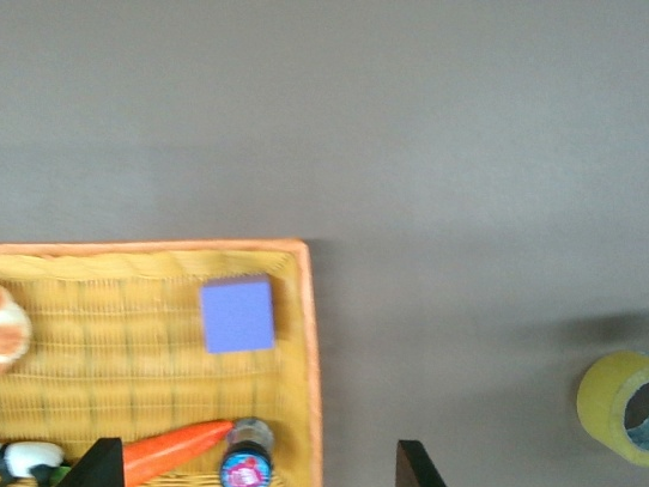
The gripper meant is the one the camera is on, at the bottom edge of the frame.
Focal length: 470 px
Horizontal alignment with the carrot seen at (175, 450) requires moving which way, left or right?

Left

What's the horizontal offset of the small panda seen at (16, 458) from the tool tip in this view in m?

0.261 meters to the left

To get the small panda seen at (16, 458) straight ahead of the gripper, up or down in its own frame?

Down

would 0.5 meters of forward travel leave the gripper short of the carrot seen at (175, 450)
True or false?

False

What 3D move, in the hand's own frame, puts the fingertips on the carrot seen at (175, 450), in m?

0.105 meters to the left; 0.124 meters down; 0.295 meters forward

